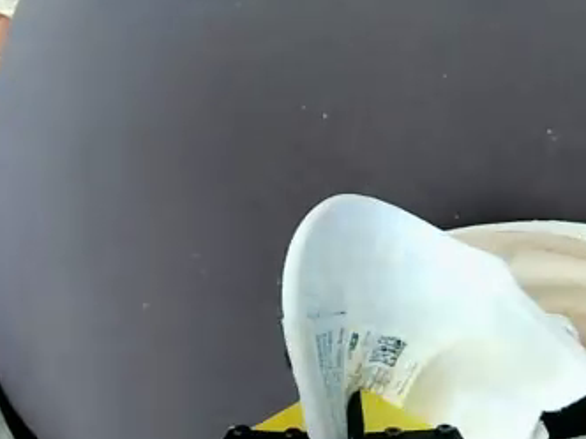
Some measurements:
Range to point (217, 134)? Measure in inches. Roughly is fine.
Estimated at 8 inches.
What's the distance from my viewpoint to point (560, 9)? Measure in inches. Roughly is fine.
It's 5 inches away.
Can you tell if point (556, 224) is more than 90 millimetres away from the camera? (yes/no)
yes
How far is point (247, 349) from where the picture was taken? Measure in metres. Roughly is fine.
I'd say 0.21 metres.
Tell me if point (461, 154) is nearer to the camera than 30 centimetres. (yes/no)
yes
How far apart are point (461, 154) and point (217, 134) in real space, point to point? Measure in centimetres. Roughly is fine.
approx 13 centimetres
